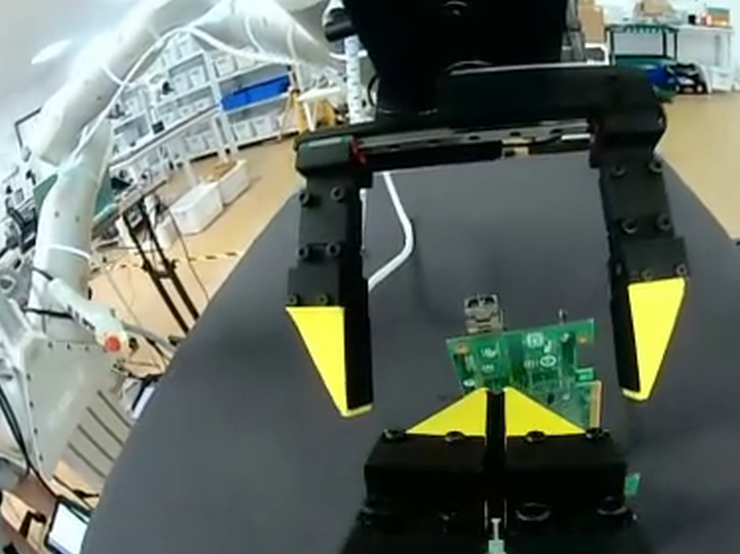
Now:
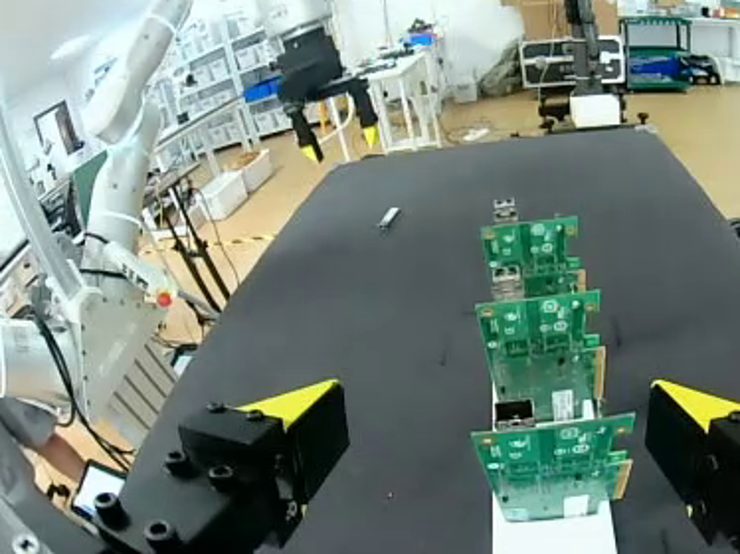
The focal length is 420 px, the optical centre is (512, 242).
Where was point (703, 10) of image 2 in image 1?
[690, 18]
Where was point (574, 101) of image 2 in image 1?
hidden
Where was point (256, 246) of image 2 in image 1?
[227, 263]
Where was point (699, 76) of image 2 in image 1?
[685, 84]
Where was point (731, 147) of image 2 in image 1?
[720, 158]
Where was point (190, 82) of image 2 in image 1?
[167, 90]
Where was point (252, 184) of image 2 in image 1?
[228, 197]
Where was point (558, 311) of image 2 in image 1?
moved
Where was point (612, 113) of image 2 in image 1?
hidden
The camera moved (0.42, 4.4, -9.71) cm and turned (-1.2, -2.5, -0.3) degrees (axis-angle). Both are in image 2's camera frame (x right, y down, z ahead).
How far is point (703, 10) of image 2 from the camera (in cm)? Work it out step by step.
Match in image 1: (690, 18)
Lens distortion: too large to triangulate
Estimated depth ≈ 342.5 cm
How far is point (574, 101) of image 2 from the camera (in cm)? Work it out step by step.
Match in image 1: hidden, so can't triangulate
Estimated depth ≈ 215.3 cm
